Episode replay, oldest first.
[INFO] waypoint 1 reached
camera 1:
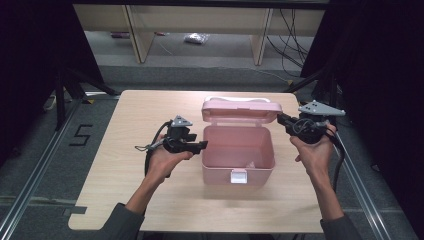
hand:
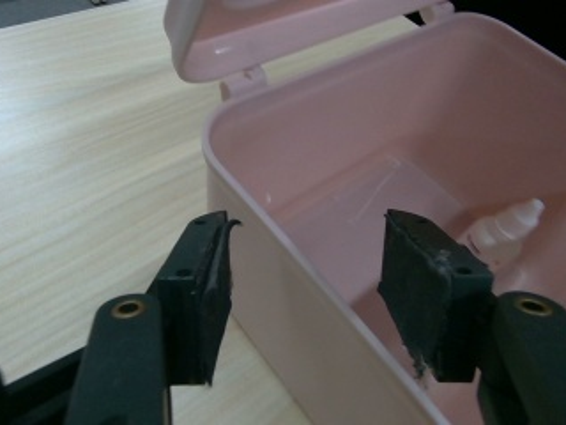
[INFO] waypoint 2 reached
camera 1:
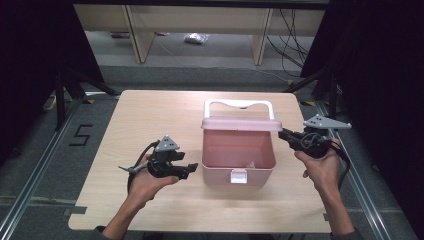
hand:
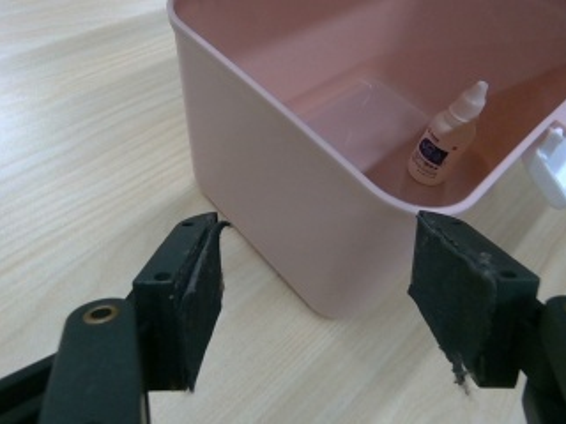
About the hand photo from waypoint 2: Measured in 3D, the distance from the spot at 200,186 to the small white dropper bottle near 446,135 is 166 millimeters.
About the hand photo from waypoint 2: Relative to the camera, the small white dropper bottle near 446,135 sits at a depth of 254 millimeters.
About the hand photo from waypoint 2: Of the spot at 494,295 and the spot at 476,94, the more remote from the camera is the spot at 476,94.
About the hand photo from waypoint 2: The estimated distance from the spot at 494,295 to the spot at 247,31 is 205 millimeters.
